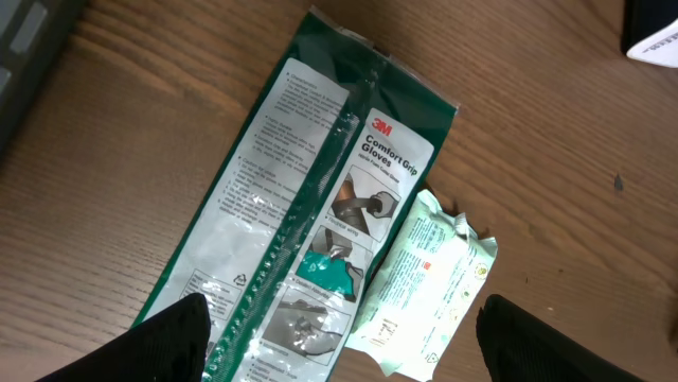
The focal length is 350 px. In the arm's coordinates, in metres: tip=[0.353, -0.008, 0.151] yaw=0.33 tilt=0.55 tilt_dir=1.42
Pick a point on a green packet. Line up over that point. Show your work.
Green packet: pixel (281, 250)
Going straight down, the gripper lands at: (281, 244)
Offset right in the image: about 0.001 m
Offset up in the image: about -0.004 m
Image right, in the arm's axes = (cos(yaw), sin(yaw)) = (cos(0.33), sin(0.33)) = (0.946, 0.324)
Image up, in the arm's axes = (-sin(yaw), cos(yaw)) = (-0.324, 0.946)
Move = offset right * image right + offset up * image up = 0.001 * (0.946, 0.324) + (-0.004) * (-0.324, 0.946) = (0.002, -0.003) m
New position = tip + move = (0.353, -0.008) + (0.002, -0.003) = (0.355, -0.011) m
Length of the move = sqrt(0.002^2 + (-0.003)^2) = 0.004 m
Lined up to begin with (within 0.02 m)? 0.004 < 0.02, so yes
